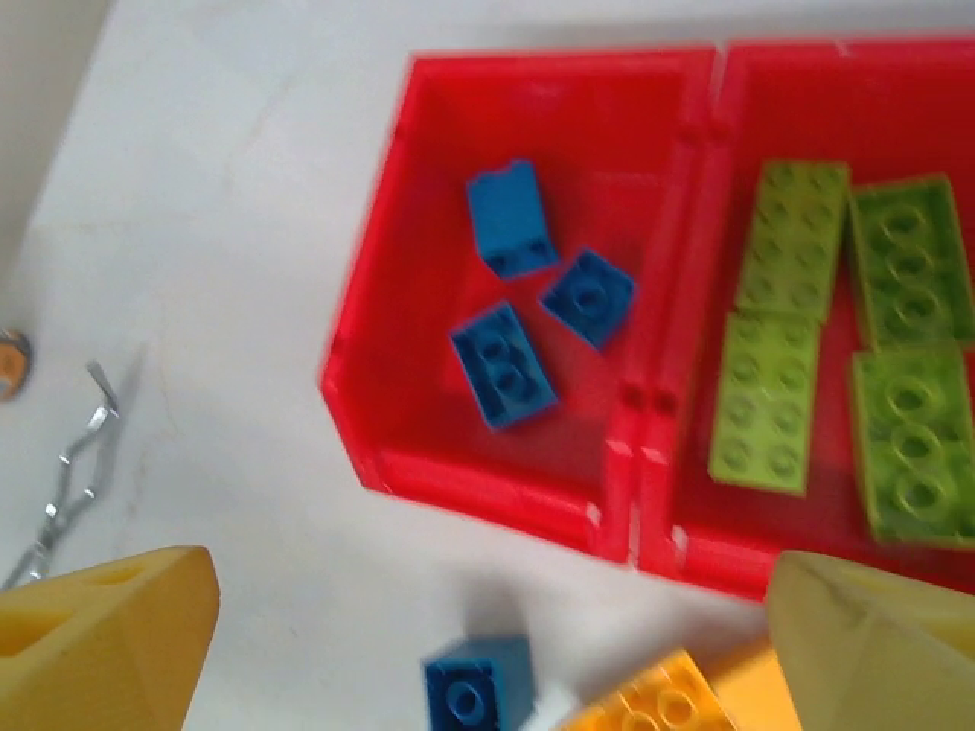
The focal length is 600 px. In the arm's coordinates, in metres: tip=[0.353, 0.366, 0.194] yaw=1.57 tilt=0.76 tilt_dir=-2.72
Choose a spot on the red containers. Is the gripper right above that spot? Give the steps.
Red containers: at (488, 488)
Where the gripper would land: (617, 534)
Offset right in the picture ~ -0.049 m
Offset up in the picture ~ 0.016 m
Picture right, in the arm's axes = (cos(yaw), sin(yaw)) = (cos(1.57), sin(1.57)) = (0.001, 1.000)
Picture up, in the arm's axes = (-sin(yaw), cos(yaw)) = (-1.000, 0.001)
Move = offset right * picture right + offset up * picture up = -0.049 * (0.001, 1.000) + 0.016 * (-1.000, 0.001) = (-0.016, -0.049) m
Goal = tip + move = (0.353, 0.366) + (-0.016, -0.049) = (0.337, 0.317) m
Distance to move = sqrt((-0.016)**2 + (-0.049)**2) = 0.052 m
Lined up (within 0.02 m)? 0.052 >= 0.02, so no
